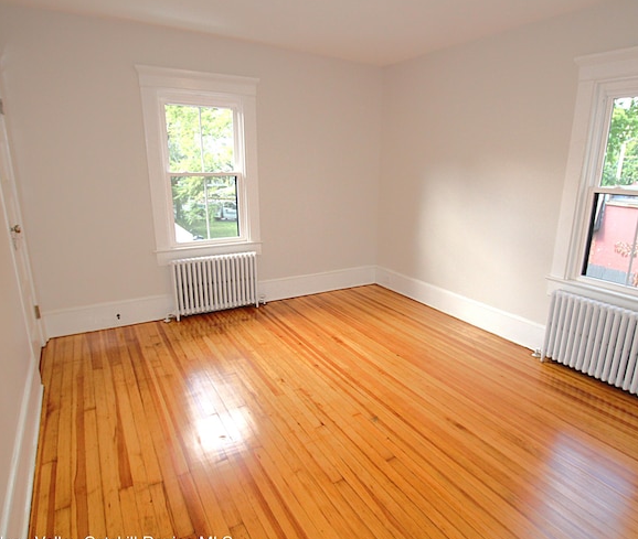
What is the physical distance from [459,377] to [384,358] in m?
0.63

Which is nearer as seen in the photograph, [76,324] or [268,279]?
[76,324]

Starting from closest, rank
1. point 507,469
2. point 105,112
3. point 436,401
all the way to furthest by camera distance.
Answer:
point 507,469 < point 436,401 < point 105,112

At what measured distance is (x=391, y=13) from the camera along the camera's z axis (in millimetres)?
3171

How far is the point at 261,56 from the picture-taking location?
13.8 ft

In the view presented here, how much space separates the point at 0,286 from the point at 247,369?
5.59 feet

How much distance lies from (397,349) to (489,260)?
130cm

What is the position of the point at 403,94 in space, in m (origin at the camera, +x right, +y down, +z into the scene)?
(0.99, -2.05, 4.72)

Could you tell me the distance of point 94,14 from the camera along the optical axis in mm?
3387

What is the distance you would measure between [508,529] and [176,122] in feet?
13.4

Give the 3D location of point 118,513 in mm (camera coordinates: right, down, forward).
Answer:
(-944, 1150, 1913)

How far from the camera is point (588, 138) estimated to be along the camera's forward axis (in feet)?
9.83

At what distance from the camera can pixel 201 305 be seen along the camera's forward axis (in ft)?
14.1

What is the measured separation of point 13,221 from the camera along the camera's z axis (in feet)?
10.4

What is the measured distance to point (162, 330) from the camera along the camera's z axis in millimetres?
4002

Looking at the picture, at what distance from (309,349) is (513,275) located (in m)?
2.01

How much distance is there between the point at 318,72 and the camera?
4.56 metres

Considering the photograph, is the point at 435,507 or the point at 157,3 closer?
the point at 435,507

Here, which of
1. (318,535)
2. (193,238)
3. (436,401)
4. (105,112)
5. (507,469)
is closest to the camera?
(318,535)

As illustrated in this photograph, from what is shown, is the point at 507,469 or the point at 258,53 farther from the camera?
the point at 258,53

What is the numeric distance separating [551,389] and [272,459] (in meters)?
2.11

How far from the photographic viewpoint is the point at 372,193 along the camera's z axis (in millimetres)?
5304

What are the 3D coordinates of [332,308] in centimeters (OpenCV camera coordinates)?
(16, 45, 468)
